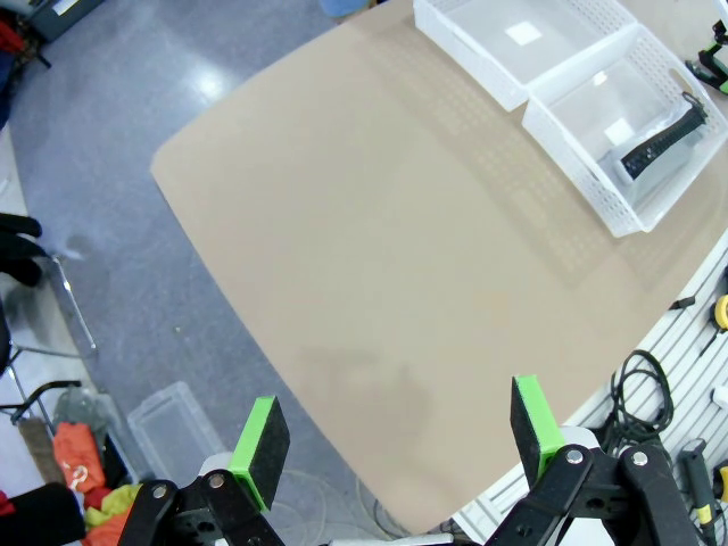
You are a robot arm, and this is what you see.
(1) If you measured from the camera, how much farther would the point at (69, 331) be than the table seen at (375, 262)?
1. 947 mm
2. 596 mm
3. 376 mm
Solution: 1. 947 mm
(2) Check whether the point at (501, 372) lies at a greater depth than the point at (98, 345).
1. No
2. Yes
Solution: 1. No
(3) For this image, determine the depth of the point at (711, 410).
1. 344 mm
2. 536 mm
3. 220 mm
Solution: 2. 536 mm
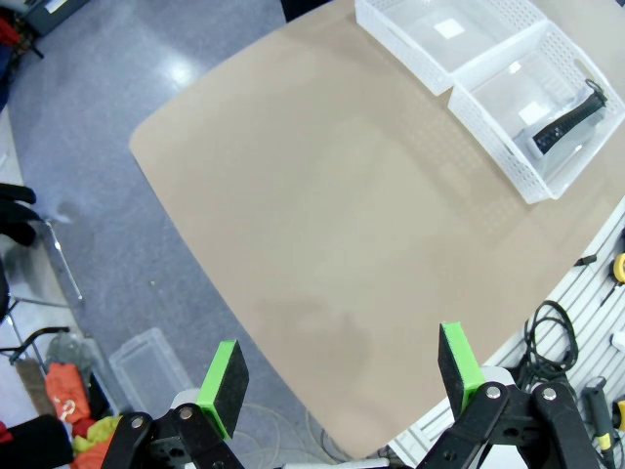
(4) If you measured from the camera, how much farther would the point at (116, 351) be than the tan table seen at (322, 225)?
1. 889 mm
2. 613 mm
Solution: 1. 889 mm
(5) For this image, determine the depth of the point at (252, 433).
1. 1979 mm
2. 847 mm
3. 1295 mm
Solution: 3. 1295 mm
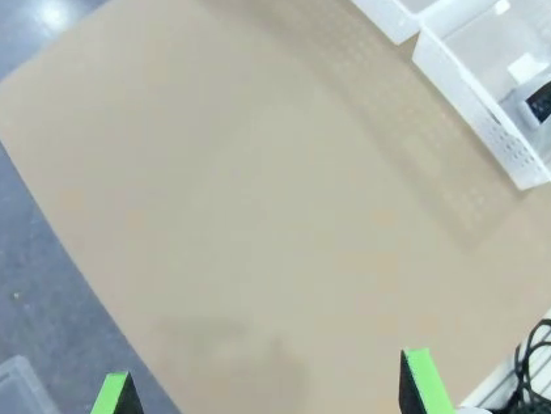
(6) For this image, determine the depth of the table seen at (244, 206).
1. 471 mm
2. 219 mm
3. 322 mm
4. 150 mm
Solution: 1. 471 mm
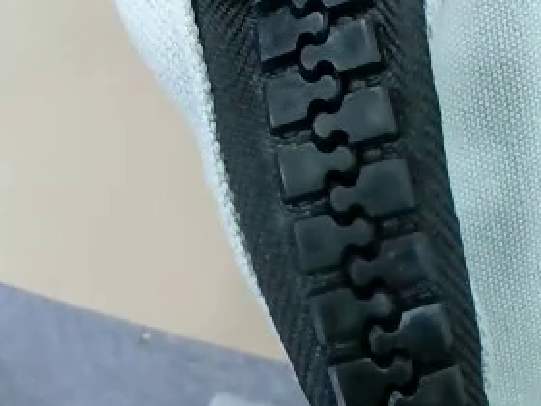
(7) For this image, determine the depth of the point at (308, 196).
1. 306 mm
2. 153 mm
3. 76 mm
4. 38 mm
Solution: 3. 76 mm
